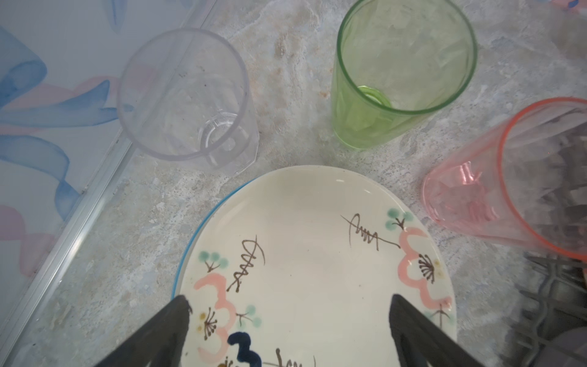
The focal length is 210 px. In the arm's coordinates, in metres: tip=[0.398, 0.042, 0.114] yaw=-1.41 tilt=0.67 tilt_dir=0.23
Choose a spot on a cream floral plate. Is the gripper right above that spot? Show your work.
Cream floral plate: pixel (300, 257)
Going straight down, the gripper lands at: (291, 275)
Gap right in the picture ~ 0.008 m
Gap up in the picture ~ 0.013 m
Picture right, in the arm's axes = (cos(yaw), sin(yaw)) = (cos(-1.41), sin(-1.41)) = (0.160, -0.987)
Picture up, in the arm's axes = (-sin(yaw), cos(yaw)) = (0.987, 0.160)
Move = gap right * picture right + gap up * picture up = 0.008 * (0.160, -0.987) + 0.013 * (0.987, 0.160) = (0.014, -0.006) m
New position = tip + move = (0.398, 0.042) + (0.014, -0.006) = (0.412, 0.036) m
Length of the move = sqrt(0.014**2 + (-0.006)**2) = 0.015 m
Lined up (within 0.02 m)? 0.015 < 0.02, so yes
